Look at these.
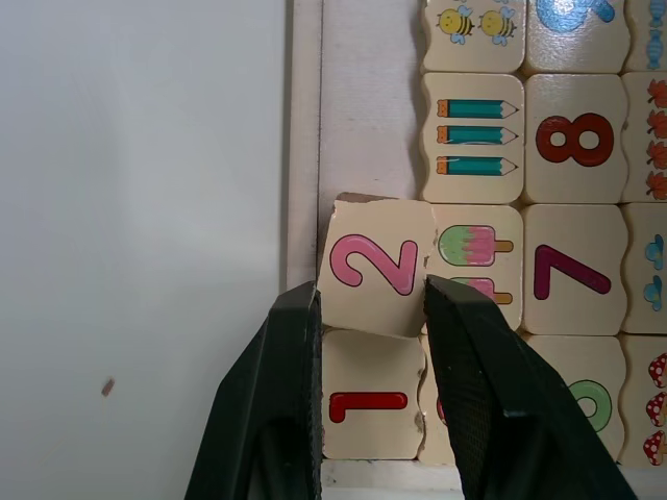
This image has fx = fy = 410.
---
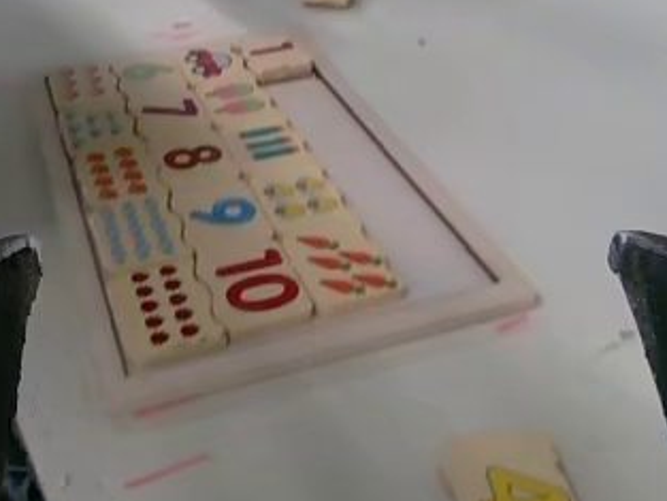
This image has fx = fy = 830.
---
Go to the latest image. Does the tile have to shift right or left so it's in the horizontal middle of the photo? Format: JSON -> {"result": "right"}
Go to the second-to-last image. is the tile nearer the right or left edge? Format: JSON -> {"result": "right"}
